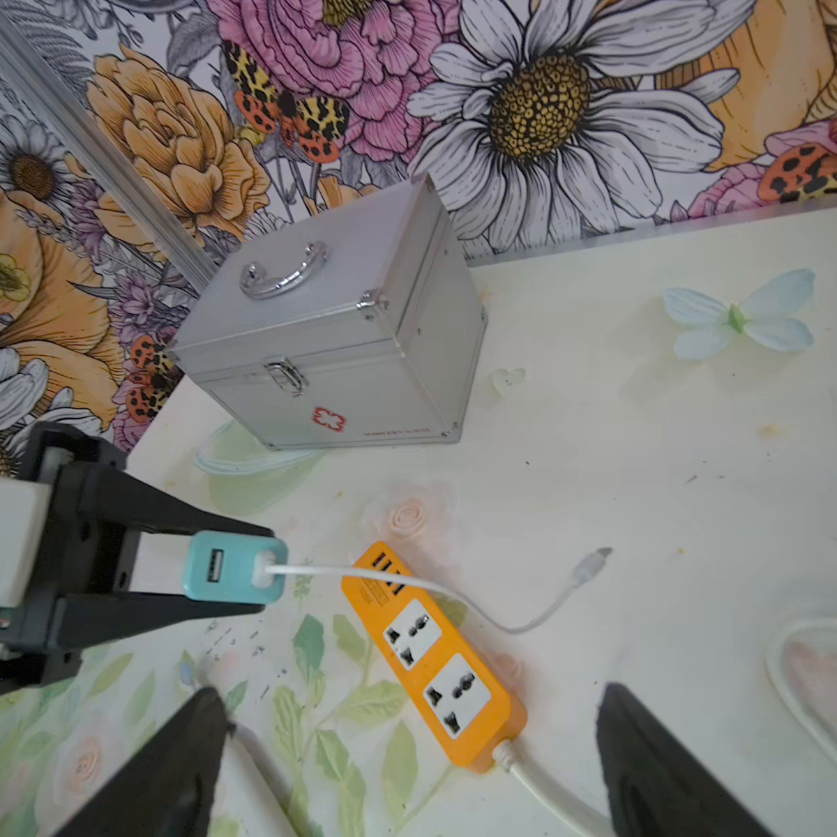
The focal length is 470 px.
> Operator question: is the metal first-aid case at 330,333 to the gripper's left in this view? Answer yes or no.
Yes
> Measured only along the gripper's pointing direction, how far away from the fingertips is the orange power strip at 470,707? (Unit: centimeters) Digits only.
12.4
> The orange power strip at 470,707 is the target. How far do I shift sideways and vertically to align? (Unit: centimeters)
right: 3.6, then down: 17.6
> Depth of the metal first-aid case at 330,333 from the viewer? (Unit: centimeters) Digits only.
37.7
